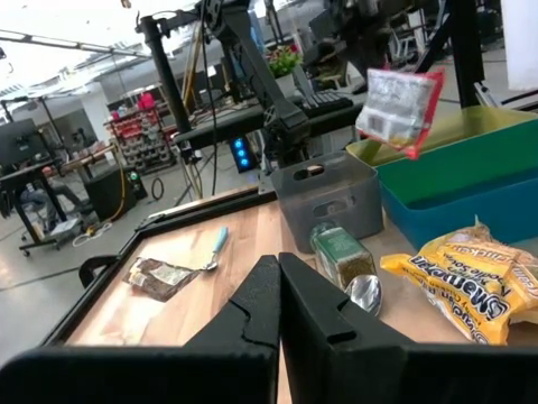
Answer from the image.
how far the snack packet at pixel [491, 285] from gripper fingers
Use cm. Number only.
24
